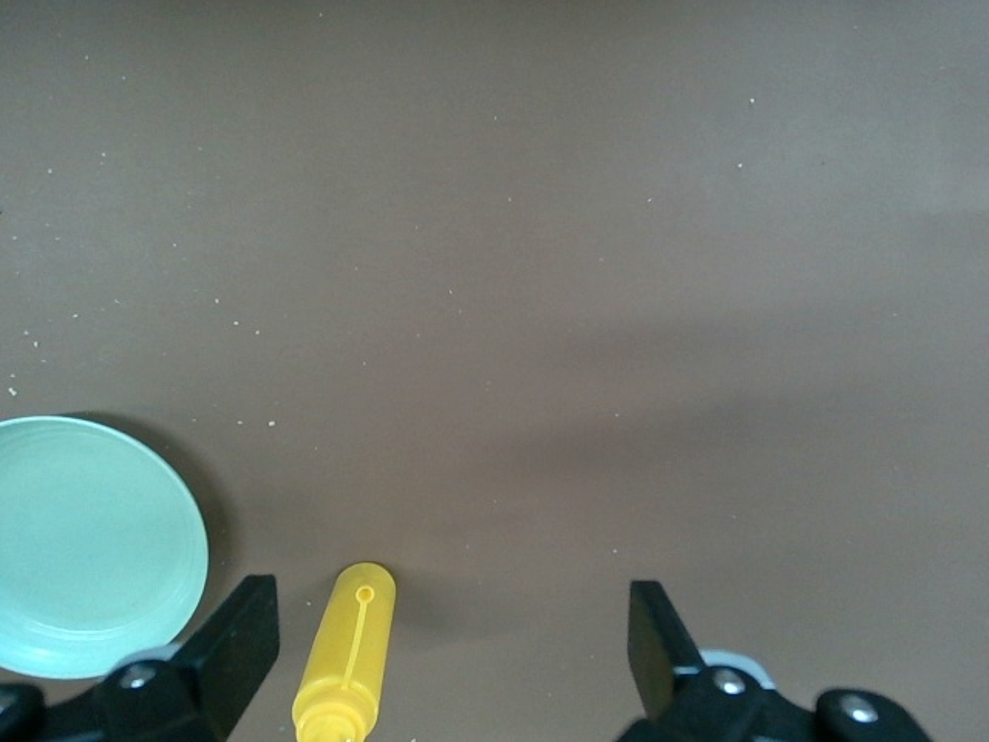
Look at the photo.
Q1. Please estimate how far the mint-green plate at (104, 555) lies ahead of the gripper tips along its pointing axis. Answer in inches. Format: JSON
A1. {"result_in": 11}

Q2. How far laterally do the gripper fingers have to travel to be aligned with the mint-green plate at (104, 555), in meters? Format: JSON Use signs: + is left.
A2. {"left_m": 0.28}

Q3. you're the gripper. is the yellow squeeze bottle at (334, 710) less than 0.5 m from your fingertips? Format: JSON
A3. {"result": true}

